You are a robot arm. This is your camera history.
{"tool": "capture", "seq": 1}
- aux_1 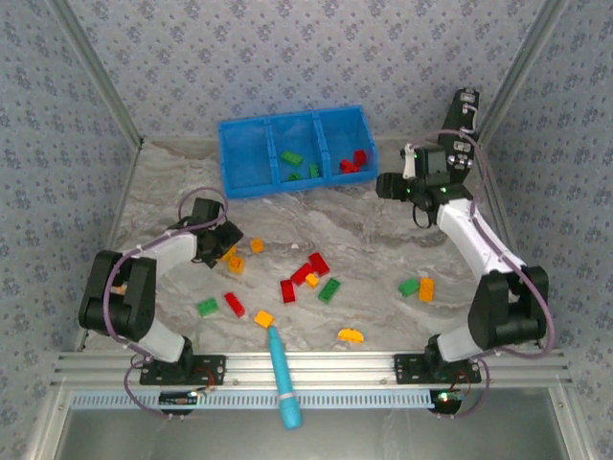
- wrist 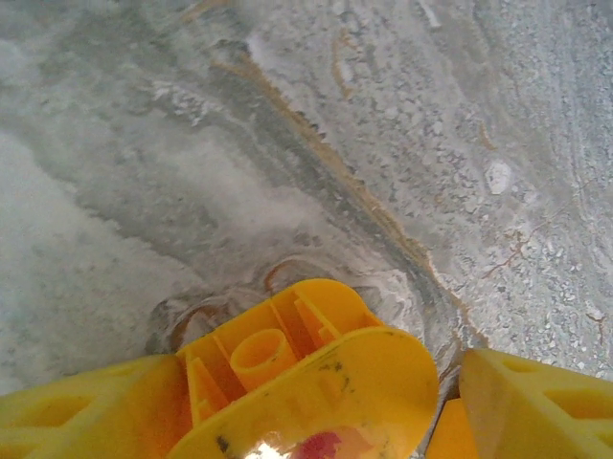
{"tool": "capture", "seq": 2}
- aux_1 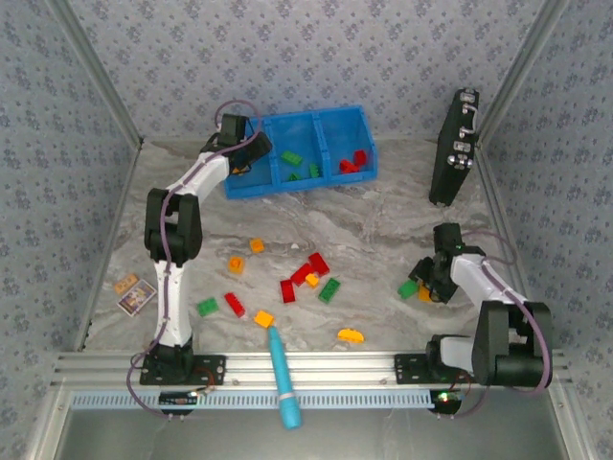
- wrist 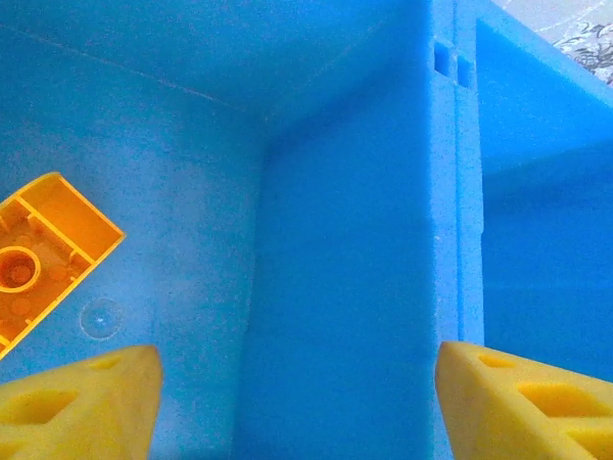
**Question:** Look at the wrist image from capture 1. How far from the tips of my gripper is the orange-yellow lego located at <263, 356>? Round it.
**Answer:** 0.02 m

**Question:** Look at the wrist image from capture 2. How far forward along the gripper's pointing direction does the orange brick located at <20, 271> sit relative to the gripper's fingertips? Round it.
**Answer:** 0.04 m

